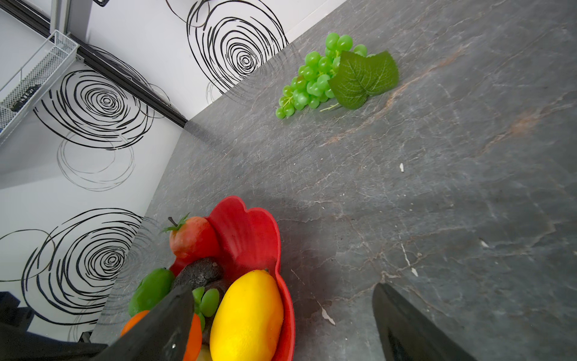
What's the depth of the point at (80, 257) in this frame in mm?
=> about 604 mm
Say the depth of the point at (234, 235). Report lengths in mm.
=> about 296 mm
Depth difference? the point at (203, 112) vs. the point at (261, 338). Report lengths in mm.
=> about 568 mm
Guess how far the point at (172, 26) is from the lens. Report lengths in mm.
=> about 584 mm
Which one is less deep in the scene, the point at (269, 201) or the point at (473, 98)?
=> the point at (473, 98)
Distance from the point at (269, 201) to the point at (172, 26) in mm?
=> about 602 mm
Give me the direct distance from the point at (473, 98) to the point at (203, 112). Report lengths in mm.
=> about 734 mm
